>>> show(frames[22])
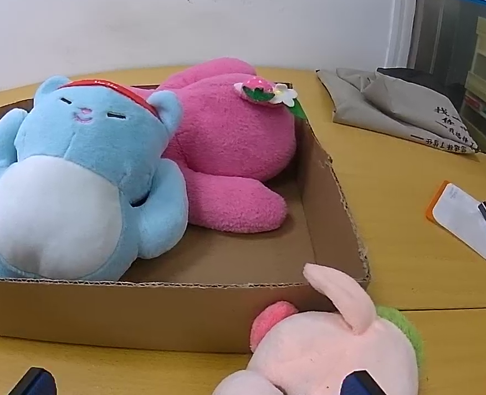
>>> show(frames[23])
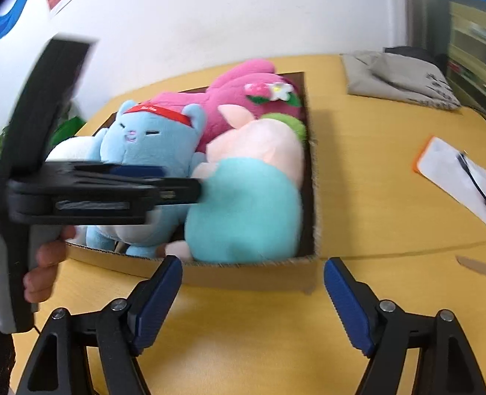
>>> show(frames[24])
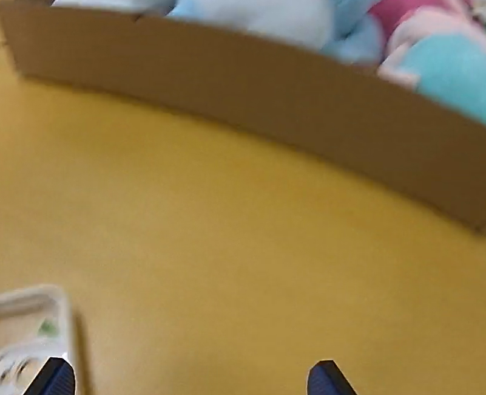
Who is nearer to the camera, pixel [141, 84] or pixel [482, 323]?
pixel [482, 323]
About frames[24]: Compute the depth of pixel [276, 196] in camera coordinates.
9.2 inches
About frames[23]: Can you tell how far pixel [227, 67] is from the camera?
31.0 inches
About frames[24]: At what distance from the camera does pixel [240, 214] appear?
8.6 inches
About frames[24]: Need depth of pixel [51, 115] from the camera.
10.5 inches
